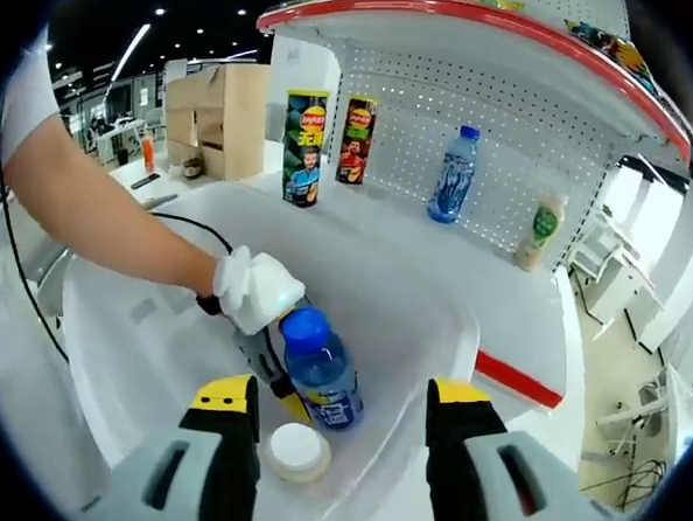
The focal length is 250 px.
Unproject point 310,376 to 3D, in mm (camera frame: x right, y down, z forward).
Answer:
(-28, 90, 174)

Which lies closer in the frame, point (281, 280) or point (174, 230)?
point (281, 280)

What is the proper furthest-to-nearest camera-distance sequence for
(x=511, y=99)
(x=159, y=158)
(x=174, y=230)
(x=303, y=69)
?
(x=303, y=69) > (x=159, y=158) > (x=511, y=99) > (x=174, y=230)

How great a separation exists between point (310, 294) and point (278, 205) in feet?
0.407

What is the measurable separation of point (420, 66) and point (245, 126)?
667mm

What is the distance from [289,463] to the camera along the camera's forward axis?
0.132 metres

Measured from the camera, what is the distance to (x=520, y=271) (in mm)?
399

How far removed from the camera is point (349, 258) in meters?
0.268

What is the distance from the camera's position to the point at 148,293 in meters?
0.291

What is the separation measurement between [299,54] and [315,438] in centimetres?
352.0

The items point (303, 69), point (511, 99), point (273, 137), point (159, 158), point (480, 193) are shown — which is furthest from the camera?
point (303, 69)

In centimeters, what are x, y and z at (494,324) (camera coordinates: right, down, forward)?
(20.2, 8.7, 28.6)

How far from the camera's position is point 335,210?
447 millimetres

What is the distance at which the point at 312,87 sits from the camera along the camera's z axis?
246.4cm

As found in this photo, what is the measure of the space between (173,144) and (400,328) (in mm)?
1479

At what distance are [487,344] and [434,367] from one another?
0.370 feet

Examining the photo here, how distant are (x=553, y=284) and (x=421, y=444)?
486 mm

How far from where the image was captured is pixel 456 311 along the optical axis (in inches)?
8.38

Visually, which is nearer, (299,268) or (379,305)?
(379,305)

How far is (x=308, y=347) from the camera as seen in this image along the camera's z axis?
16.0 cm

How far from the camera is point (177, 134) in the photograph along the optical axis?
957mm

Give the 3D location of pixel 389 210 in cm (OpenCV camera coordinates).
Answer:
(8.6, -10.0, 48.3)

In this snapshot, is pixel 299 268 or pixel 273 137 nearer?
pixel 299 268
